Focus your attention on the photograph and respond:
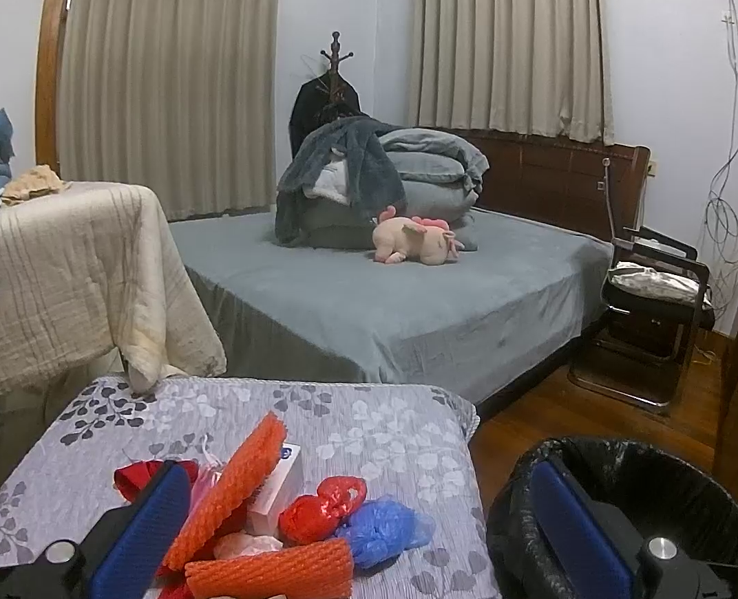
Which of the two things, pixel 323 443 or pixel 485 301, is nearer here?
pixel 323 443

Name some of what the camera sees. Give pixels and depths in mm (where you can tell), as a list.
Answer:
- grey bed (396,298): 1077 mm
- blue bag (385,525): 331 mm
- orange foam net (268,573)
- small white box (282,487): 358 mm
- bin (637,491): 439 mm
- chair (657,298): 1299 mm

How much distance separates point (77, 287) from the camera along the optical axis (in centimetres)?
54.3

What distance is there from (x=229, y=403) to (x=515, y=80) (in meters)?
2.656

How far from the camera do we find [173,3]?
6.367ft

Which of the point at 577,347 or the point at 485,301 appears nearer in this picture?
the point at 485,301

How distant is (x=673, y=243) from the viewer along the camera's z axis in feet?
5.127

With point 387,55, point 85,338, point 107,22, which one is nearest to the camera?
point 85,338

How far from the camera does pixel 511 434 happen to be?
1286 mm

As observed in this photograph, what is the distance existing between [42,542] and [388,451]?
0.421 metres

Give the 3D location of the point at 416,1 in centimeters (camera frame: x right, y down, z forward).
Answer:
(37.4, -234.8, 268.0)

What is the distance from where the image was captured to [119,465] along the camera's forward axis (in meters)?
0.417

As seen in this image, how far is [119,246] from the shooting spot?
578mm

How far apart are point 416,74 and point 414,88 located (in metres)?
0.116

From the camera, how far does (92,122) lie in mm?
1901

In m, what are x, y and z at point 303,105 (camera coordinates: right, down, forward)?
(-0.464, -1.429, 2.838)

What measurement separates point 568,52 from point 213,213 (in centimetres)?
251.7

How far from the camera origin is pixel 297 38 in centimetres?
267.1
